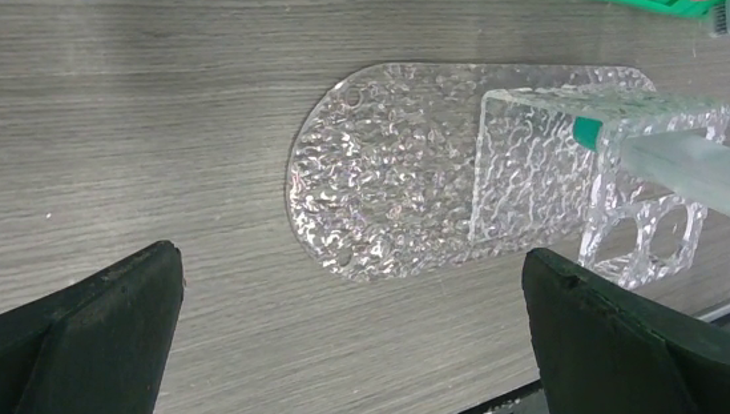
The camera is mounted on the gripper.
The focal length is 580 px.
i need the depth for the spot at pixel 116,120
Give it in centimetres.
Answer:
Depth: 22.4 cm.
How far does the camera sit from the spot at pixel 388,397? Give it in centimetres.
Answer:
35.5 cm from the camera.
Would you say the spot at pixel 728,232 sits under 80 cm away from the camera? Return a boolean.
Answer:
true
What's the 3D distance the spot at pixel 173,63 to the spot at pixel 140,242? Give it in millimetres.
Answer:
It comes to 77 mm.
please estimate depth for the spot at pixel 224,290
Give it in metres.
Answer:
Somewhere near 0.273 m.
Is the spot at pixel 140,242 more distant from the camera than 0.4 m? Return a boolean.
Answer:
false
